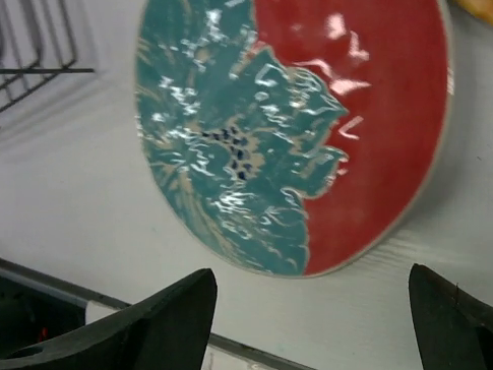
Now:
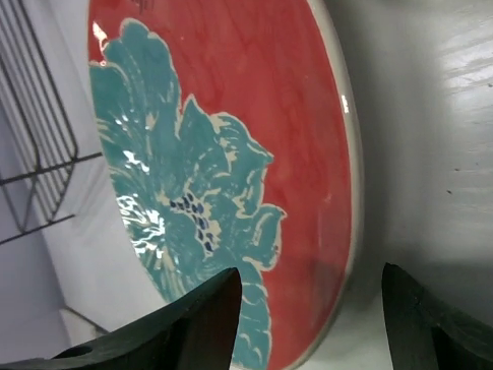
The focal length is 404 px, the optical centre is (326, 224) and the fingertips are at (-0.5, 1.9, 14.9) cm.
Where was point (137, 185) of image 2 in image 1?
[165, 109]
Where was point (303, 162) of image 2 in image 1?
[382, 122]
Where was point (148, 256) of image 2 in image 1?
[164, 176]
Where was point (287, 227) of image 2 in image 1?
[346, 167]
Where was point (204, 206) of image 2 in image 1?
[250, 140]
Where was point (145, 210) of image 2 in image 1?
[168, 134]
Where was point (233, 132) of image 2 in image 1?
[309, 85]
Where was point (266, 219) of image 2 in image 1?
[324, 158]
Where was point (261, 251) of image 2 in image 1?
[309, 183]
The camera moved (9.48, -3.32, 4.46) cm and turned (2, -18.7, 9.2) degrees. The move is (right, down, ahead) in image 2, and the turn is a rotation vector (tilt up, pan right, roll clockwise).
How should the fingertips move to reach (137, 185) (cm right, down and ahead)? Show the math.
Match in image 1: (165, 109)
Lens distortion: small
With the camera's turn undone = (165, 109) rotated by (-2, 18.7, -9.2) degrees = (291, 147)
Disparity in x = 291 - 137 = 154 px
Pixels from centre = 291 - 326 = -35 px
Depth = (focal length · move right - pixels from centre · move ahead) / disparity = (404 · 9.48 - (-35) · 4.46) / 154 = (3829.92 - (-156.1)) / 154 = 3986.02 / 154 = 25.9 cm
Right of the camera = (x - centre x) · depth / focal length = (137 - 326) · 25.9 / 404 = -12.1 cm
Down from the camera = (y - centre y) · depth / focal length = (185 - 224) · 25.9 / 404 = -2.5 cm
Offset = (right, down, depth) - fingertips = (-12.1, -2.5, 25.9) - (-0.5, 1.9, 14.9) = (-11.6, -4.4, 11.0) cm
If I closed now, would that point be between the fingertips? no
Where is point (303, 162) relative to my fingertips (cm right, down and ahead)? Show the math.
Match in image 1: (382, 122)
Lens distortion: small
With the camera's turn undone = (382, 122) rotated by (-2, 18.7, -9.2) degrees = (508, 108)
Disparity in x = 508 - 303 = 205 px
Pixels from centre = 508 - 326 = 182 px
Depth = (focal length · move right - pixels from centre · move ahead) / disparity = (404 · 9.48 - 182 · 4.46) / 205 = (3829.92 - 811.72) / 205 = 3018.2 / 205 = 14.7 cm
Right of the camera = (x - centre x) · depth / focal length = (303 - 326) · 14.7 / 404 = -0.8 cm
Down from the camera = (y - centre y) · depth / focal length = (162 - 224) · 14.7 / 404 = -2.3 cm
Offset = (right, down, depth) - fingertips = (-0.8, -2.3, 14.7) - (-0.5, 1.9, 14.9) = (-0.3, -4.2, -0.2) cm
If I closed now, would that point be between the fingertips? no
